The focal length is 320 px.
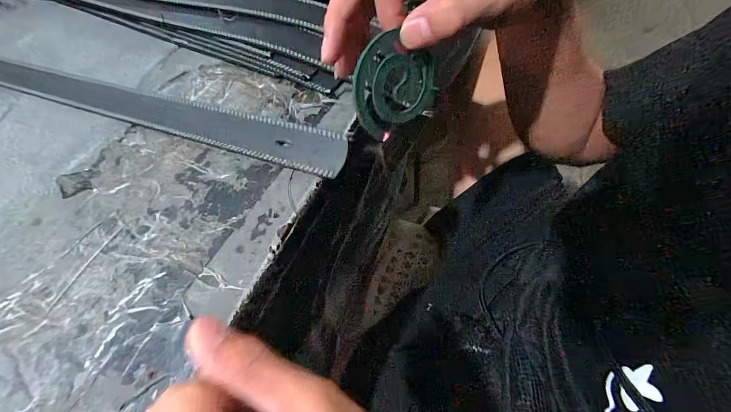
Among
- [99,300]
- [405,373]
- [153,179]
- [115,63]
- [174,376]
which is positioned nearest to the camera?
[174,376]

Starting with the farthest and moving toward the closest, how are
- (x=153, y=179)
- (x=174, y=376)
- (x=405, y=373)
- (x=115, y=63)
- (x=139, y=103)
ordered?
(x=405, y=373) → (x=115, y=63) → (x=139, y=103) → (x=153, y=179) → (x=174, y=376)

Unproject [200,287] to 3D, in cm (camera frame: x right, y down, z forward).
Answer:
(-10.2, 5.1, 19.5)

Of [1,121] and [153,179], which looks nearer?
[153,179]

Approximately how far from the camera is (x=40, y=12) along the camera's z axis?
0.374m

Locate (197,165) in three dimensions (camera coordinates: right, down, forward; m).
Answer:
(-0.129, -0.031, 0.242)

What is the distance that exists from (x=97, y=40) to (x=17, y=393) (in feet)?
1.083

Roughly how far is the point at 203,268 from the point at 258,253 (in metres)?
0.036

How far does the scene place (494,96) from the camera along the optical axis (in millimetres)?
445

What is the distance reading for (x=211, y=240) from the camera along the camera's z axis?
0.210 metres

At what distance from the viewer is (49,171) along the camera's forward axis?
25.6 cm

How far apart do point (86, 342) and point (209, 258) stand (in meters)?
0.080

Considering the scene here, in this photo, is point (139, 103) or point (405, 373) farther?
point (405, 373)

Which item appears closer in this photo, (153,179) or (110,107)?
(153,179)

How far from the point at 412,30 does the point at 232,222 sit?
0.540 ft

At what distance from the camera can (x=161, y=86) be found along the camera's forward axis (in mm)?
291

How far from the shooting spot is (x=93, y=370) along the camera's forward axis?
177 mm

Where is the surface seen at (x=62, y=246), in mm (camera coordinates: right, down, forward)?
(-212, 28, 220)

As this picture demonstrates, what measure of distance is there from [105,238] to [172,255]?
56mm

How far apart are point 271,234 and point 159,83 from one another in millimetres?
205

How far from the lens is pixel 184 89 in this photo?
285mm

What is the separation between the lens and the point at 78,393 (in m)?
0.173

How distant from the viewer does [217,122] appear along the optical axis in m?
0.253
